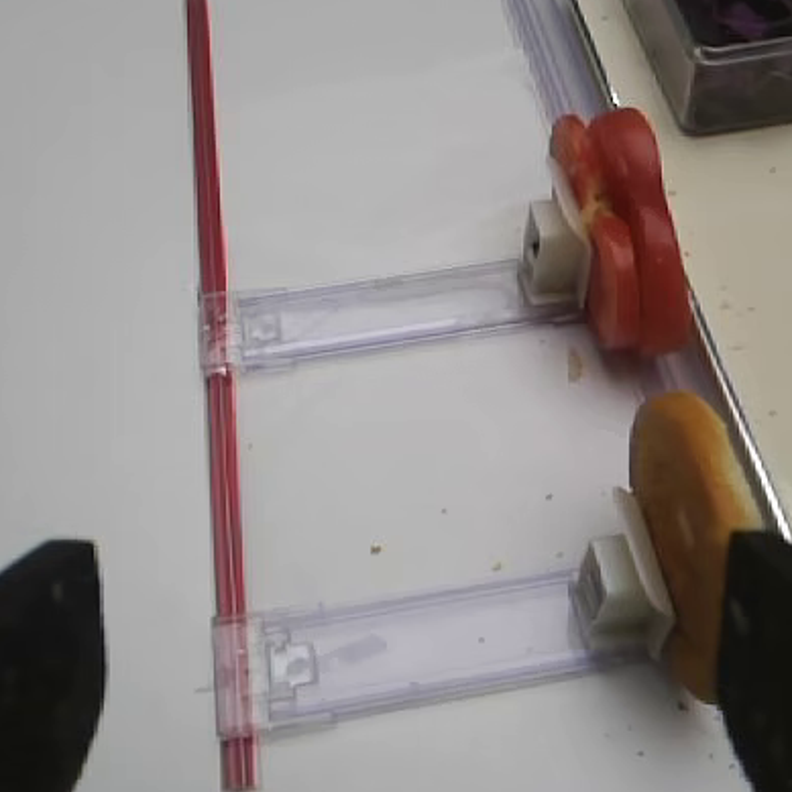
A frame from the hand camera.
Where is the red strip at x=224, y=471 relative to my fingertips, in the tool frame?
left by 0.063 m, down by 0.090 m, forward by 0.214 m
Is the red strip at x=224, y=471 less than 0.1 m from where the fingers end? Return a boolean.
false
